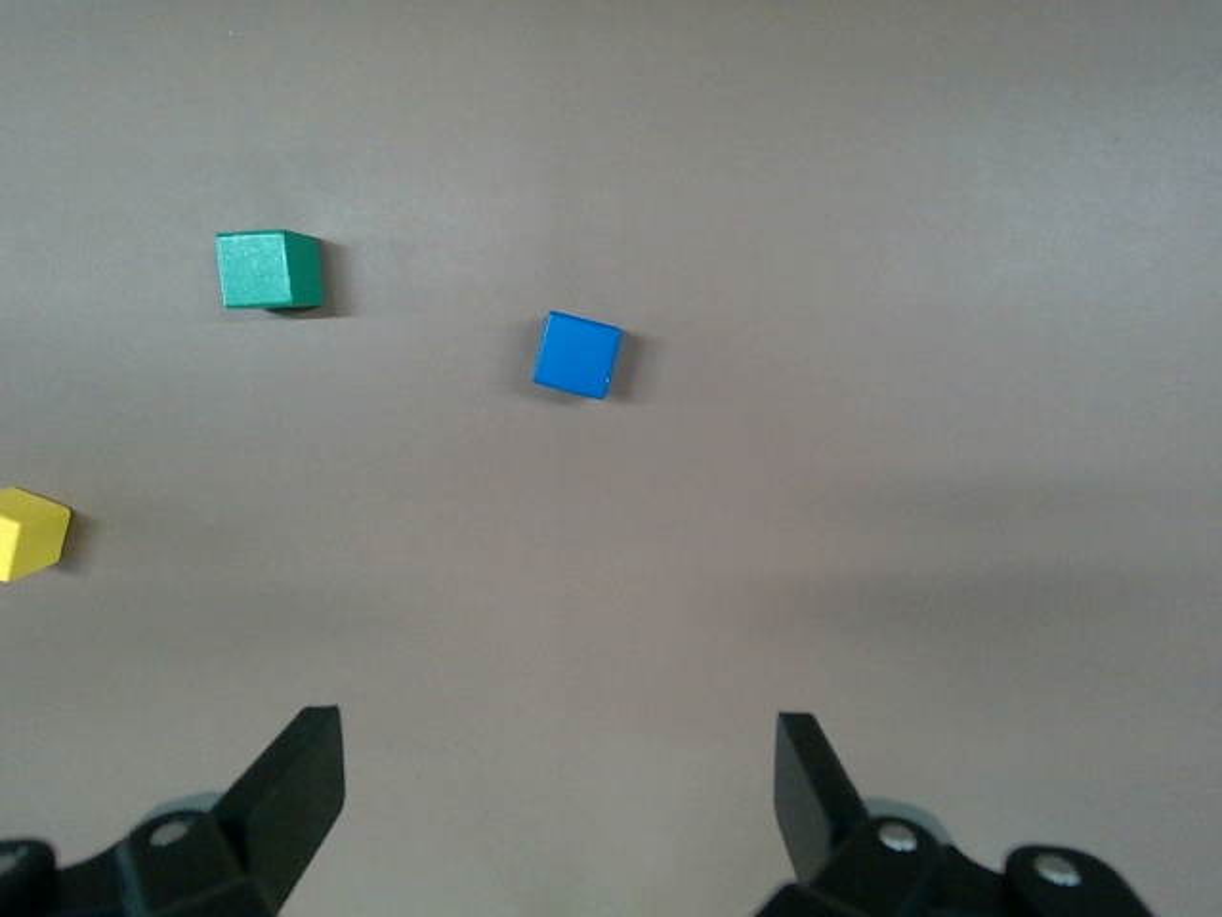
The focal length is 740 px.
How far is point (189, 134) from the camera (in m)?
0.531
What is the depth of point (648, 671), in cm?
58.4
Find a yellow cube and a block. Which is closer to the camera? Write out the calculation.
Yellow cube: at (31, 520), depth ≈ 54.6 cm
Block: at (579, 348), depth ≈ 47.8 cm
Compare the depths: 47.8 < 54.6
Closer to the camera: block
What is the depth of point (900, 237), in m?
0.518
